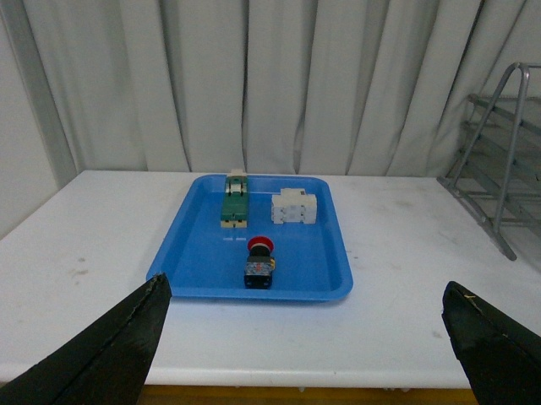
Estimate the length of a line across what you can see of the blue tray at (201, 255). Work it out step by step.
True size ≈ 26.2 cm
Opposite edges: (167, 234), (342, 240)
Size in pixels = √((342 - 167)² + (240 - 234)²) = 175 px
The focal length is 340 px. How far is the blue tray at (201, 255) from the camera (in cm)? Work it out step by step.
Depth = focal length · true size / size in pixels = 340 · 26.2 / 175 = 50.9 cm
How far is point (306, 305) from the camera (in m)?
0.433
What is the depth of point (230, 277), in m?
0.475
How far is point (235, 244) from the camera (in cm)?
54.1
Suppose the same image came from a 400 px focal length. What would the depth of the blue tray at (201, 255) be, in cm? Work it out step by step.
Depth = focal length · true size / size in pixels = 400 · 26.2 / 175 = 59.9 cm
